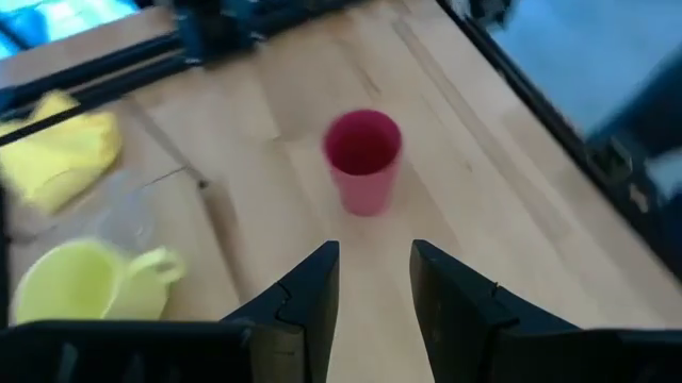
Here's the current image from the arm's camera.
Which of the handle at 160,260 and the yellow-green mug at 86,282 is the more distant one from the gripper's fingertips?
the yellow-green mug

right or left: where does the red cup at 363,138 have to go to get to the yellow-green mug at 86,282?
left

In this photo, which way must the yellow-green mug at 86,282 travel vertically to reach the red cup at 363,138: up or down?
up

